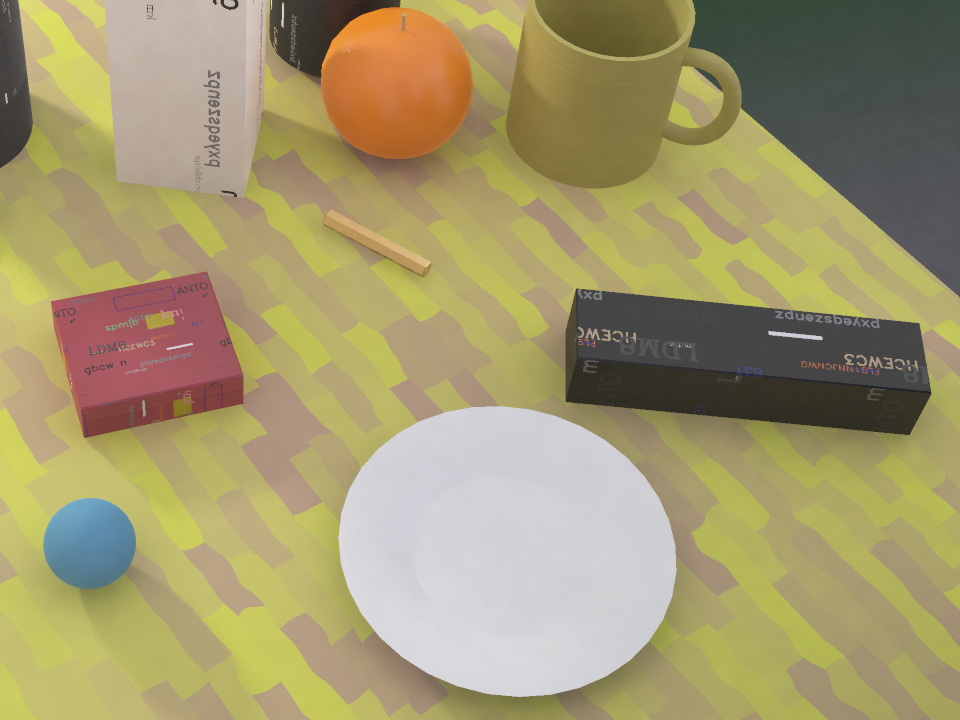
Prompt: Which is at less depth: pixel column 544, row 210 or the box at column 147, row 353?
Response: The box at column 147, row 353.

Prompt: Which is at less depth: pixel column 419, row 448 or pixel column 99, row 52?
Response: Pixel column 419, row 448.

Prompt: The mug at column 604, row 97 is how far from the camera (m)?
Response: ~0.892 m.

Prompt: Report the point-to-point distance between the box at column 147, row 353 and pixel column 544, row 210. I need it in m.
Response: ~0.243 m.

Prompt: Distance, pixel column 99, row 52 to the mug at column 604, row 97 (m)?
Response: ~0.295 m.

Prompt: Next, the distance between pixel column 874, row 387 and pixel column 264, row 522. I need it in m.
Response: ~0.304 m.

